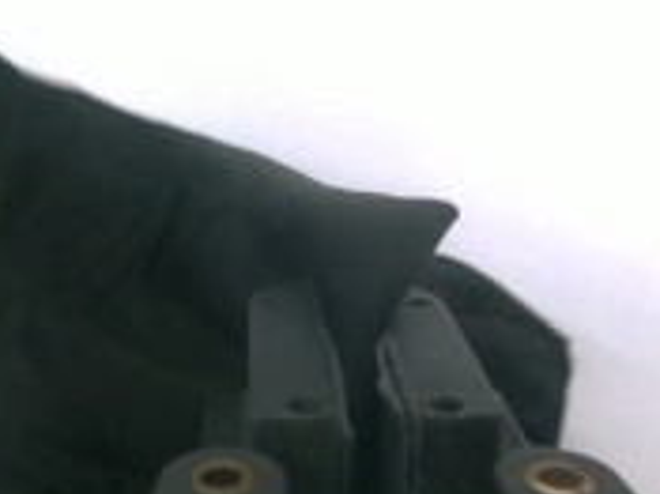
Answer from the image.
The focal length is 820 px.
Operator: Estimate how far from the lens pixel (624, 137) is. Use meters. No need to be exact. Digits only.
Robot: 0.23
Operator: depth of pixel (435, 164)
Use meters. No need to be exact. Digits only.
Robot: 0.23
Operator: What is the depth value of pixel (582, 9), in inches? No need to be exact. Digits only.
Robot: 11
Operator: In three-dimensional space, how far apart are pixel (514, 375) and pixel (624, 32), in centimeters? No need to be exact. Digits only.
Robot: 14
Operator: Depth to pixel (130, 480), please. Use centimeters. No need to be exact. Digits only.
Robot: 15
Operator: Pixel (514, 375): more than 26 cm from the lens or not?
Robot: Nope
